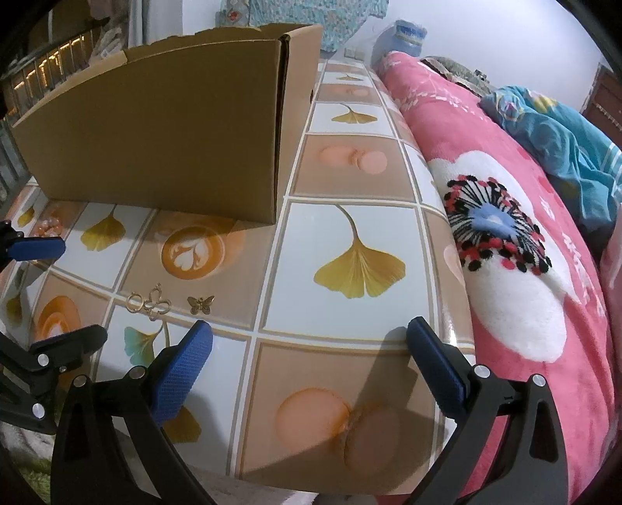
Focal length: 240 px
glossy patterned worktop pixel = (350, 183)
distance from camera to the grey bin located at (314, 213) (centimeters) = Not found.
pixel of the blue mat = Blue mat not found.
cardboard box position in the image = (163, 128)
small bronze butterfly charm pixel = (200, 304)
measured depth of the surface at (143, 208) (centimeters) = 15
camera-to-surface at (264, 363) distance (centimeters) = 10
